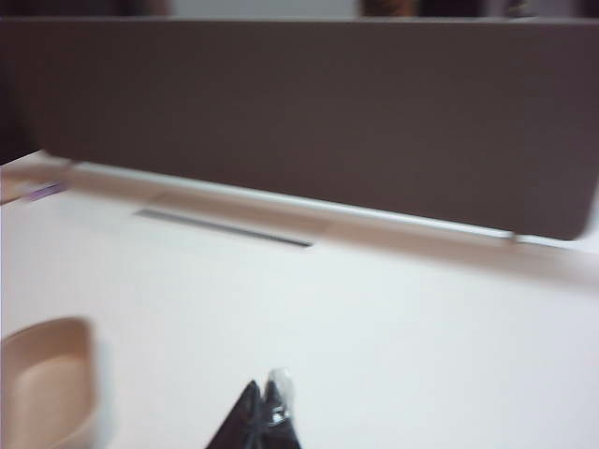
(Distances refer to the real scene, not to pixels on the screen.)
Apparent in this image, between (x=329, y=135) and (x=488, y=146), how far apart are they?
25.2cm

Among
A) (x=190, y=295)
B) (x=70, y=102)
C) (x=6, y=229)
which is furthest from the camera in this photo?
(x=70, y=102)

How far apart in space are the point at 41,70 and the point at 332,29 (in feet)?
2.189

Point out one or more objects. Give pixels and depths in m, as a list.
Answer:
- lunchbox (42, 384): 0.491 m

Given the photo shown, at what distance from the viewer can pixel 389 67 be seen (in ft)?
2.109

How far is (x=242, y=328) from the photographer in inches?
22.26

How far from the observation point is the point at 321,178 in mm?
787

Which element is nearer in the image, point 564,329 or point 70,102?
point 564,329

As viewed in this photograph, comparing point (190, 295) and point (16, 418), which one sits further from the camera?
point (190, 295)

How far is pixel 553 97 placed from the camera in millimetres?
585

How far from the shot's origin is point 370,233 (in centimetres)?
76.8

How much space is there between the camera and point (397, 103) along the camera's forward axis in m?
0.664

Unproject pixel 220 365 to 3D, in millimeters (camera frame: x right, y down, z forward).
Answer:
(-102, 171, 513)

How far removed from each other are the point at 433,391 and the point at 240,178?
0.551 m

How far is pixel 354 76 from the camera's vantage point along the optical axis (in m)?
0.668

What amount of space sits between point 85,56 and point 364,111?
0.576m

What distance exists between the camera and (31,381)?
0.496 meters

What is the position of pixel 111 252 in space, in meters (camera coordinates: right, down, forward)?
(-0.332, 0.050, 0.736)
